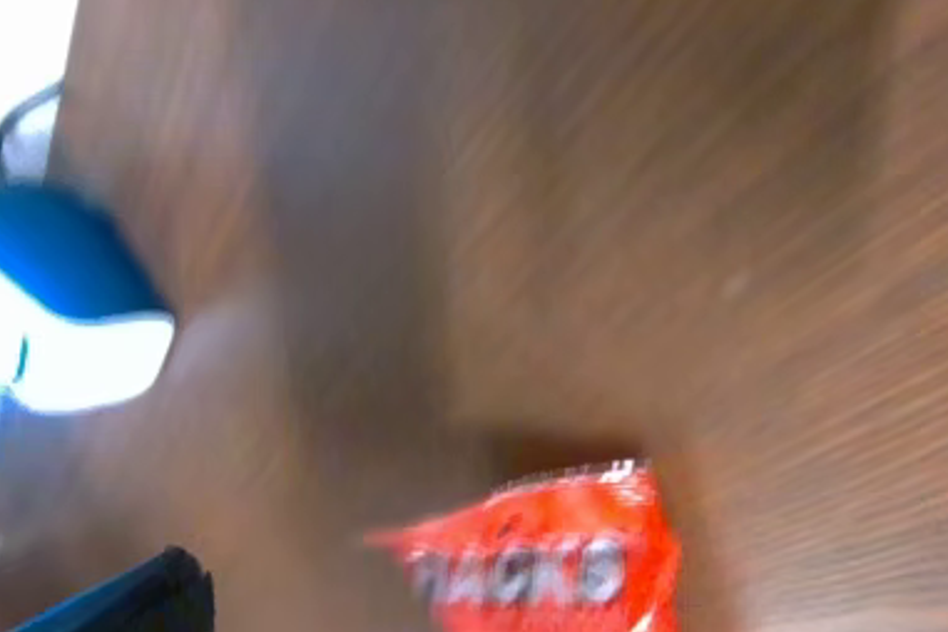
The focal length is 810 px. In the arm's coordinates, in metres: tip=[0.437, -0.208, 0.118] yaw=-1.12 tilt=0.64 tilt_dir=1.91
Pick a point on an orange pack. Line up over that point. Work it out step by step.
Orange pack: at (543, 568)
Spot straight below the gripper: (913, 302)
Error right in the image ≈ -0.095 m
Error up in the image ≈ -0.107 m
Image right, in the arm's axes = (cos(yaw), sin(yaw)) = (cos(-1.12), sin(-1.12)) = (0.436, -0.900)
Image up, in the arm's axes = (-sin(yaw), cos(yaw)) = (0.900, 0.436)
Move = error right * image right + error up * image up = -0.095 * (0.436, -0.900) + (-0.107) * (0.900, 0.436) = (-0.138, 0.039) m
Target = tip + move = (0.437, -0.208) + (-0.138, 0.039) = (0.299, -0.169) m
Distance to move = sqrt((-0.138)^2 + 0.039^2) = 0.143 m
Lined up already (within 0.02 m)? 0.143 >= 0.02, so no
